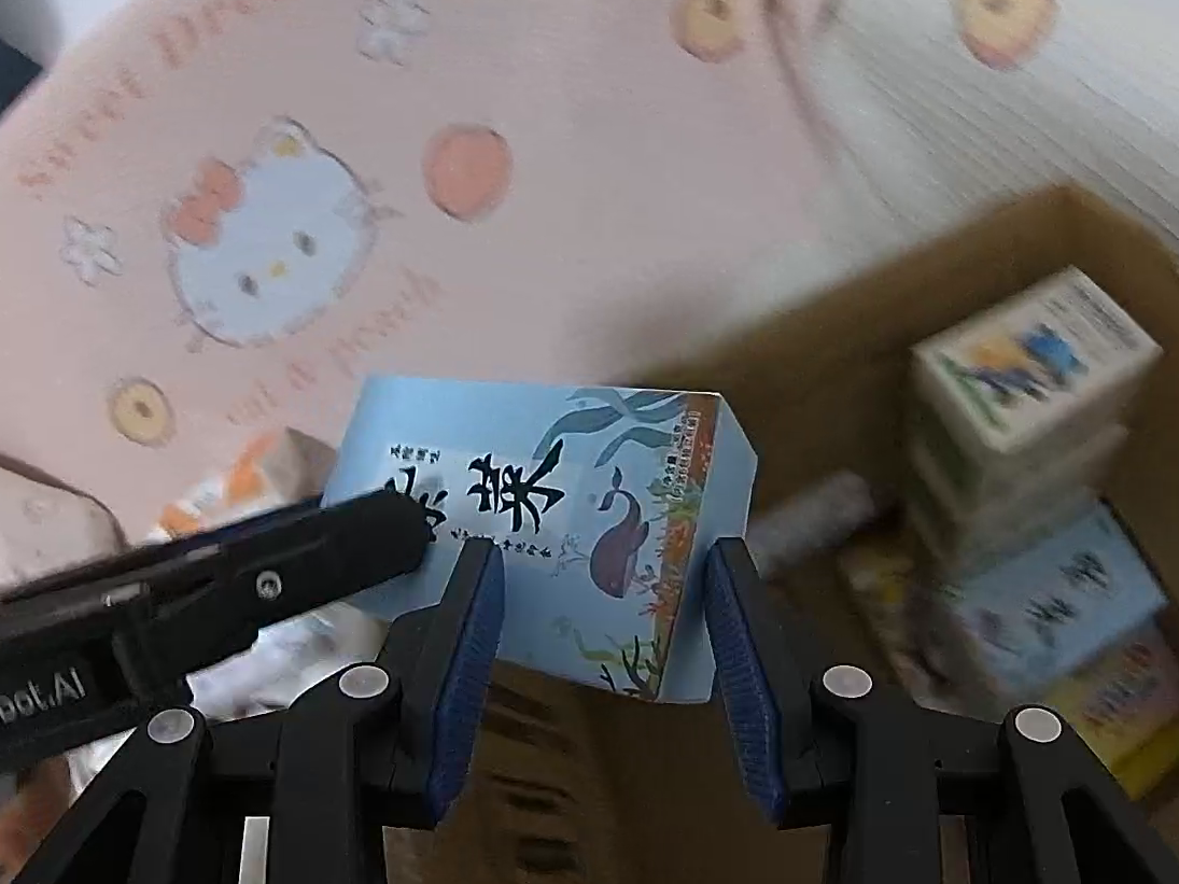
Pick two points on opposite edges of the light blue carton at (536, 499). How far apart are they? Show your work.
Actual size ≈ 5.5 cm
Edges: (504, 657), (560, 386)
Size in pixels = √((560 - 504)² + (657 - 386)²) = 277 px
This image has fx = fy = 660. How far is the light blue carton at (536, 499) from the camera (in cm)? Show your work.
Distance from the camera = focal length × actual size / size in pixels = 660 × 5.5 / 277 = 13.1 cm
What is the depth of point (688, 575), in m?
0.107
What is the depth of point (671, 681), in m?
0.104
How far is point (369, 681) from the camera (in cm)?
7.1
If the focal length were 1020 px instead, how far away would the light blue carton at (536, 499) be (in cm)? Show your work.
Distance from the camera = focal length × actual size / size in pixels = 1020 × 5.5 / 277 = 20.3 cm
